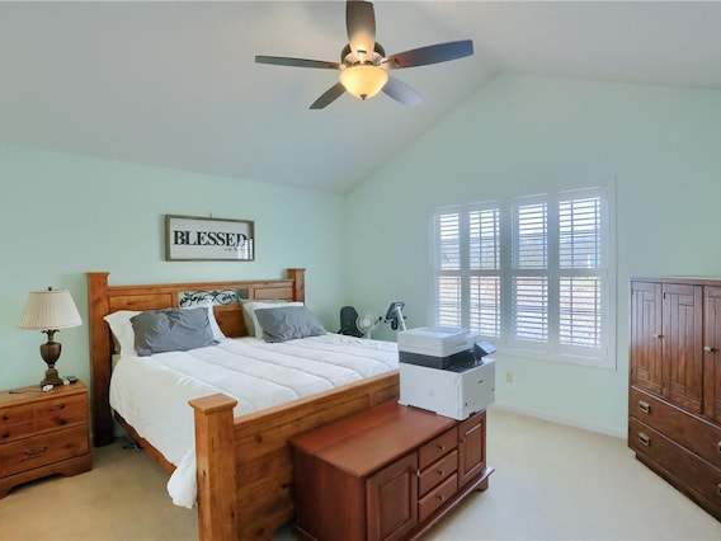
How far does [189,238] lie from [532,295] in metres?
3.35

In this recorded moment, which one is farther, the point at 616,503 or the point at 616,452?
the point at 616,452

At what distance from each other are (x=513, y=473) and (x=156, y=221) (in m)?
3.60

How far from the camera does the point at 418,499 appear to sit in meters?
2.03

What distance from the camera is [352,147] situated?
4.34 metres

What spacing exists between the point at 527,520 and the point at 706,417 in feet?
4.11

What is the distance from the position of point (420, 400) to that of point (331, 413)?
21.6 inches

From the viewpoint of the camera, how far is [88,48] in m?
2.39

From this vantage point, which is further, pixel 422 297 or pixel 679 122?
pixel 422 297

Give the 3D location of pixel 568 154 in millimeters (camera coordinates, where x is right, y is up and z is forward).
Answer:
(1846, 1035, 3578)

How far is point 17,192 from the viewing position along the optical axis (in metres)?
2.94

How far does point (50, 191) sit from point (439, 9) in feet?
10.5

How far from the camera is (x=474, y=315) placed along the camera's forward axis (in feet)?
13.8

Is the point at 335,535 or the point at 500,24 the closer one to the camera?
the point at 335,535

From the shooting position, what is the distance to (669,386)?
2.69 meters

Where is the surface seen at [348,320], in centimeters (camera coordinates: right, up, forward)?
(-15, -62, 493)

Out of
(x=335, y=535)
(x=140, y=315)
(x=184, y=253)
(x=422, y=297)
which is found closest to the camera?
(x=335, y=535)

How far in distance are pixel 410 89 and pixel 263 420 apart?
2119 millimetres

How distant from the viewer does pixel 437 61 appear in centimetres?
222

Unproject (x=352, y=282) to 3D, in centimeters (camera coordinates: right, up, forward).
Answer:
(-11, -16, 536)

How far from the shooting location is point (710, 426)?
2380mm

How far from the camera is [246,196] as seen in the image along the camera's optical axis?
4.34 meters

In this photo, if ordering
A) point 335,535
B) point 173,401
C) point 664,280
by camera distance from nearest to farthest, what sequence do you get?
point 335,535 → point 173,401 → point 664,280
